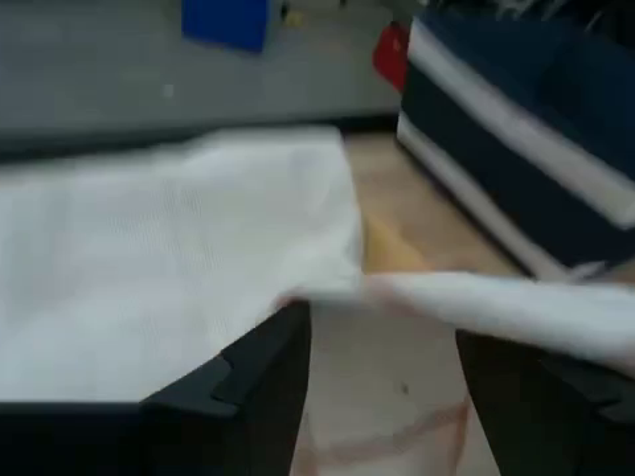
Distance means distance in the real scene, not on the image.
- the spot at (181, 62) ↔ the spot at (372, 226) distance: 84.3in.
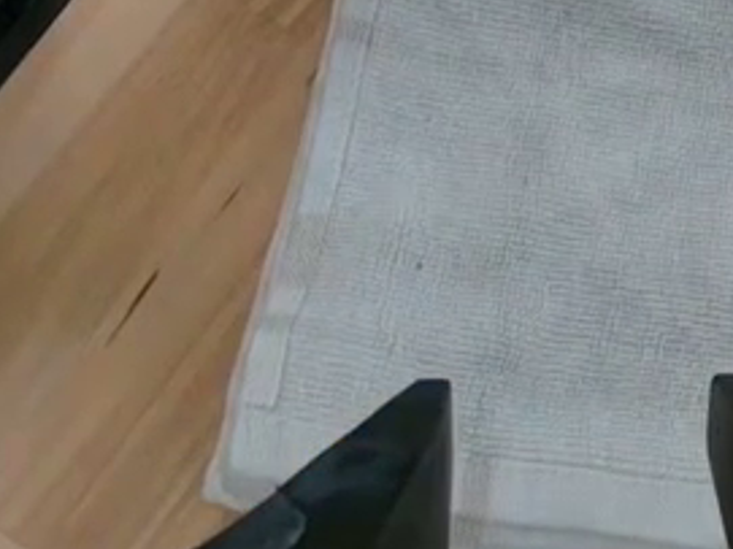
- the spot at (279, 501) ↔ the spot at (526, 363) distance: 5.3in.
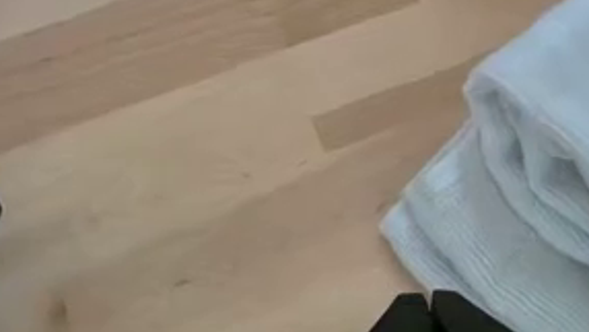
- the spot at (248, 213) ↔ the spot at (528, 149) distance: 3.8in.
